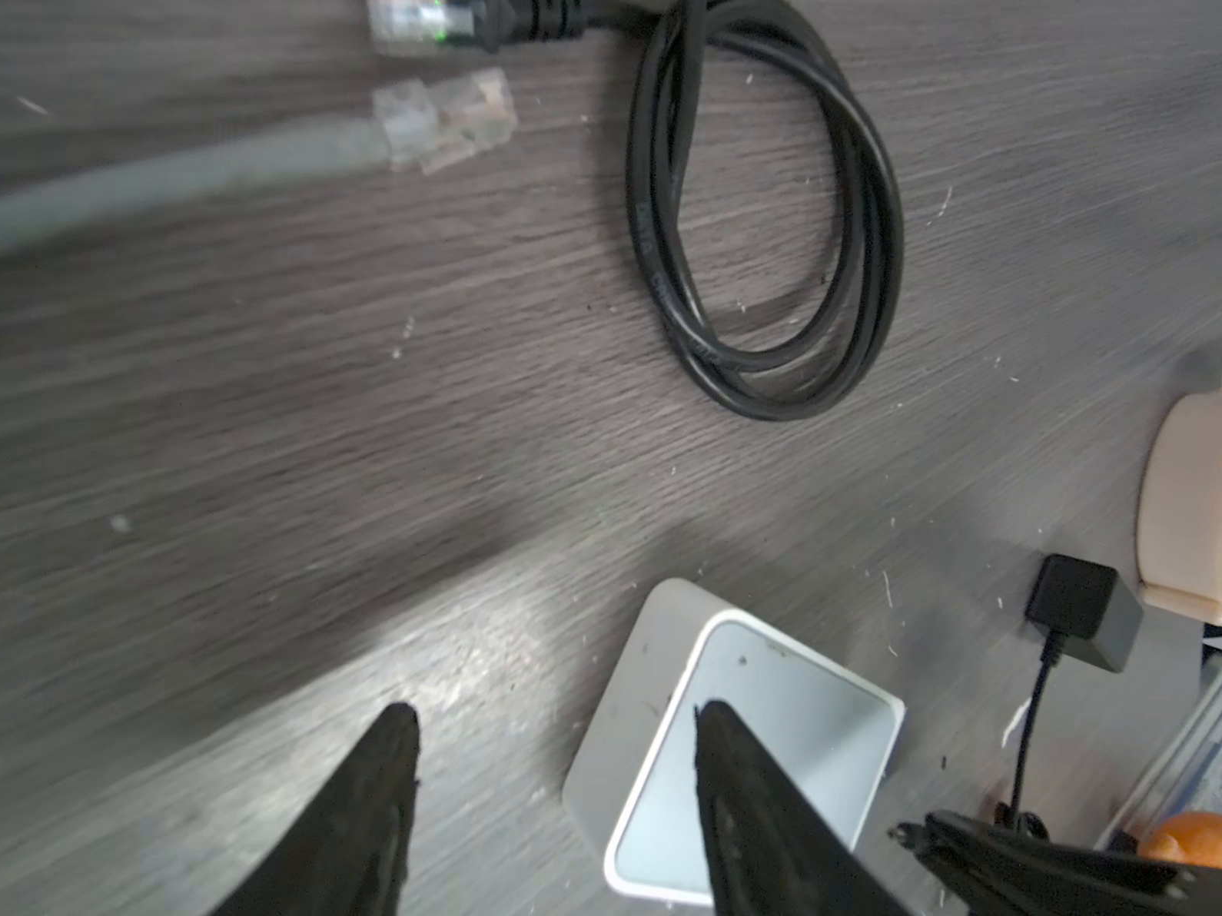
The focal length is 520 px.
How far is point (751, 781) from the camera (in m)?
0.072
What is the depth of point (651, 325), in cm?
13.7
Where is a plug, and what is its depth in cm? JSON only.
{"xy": [1084, 606], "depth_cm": 24.1}
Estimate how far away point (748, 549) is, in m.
0.163
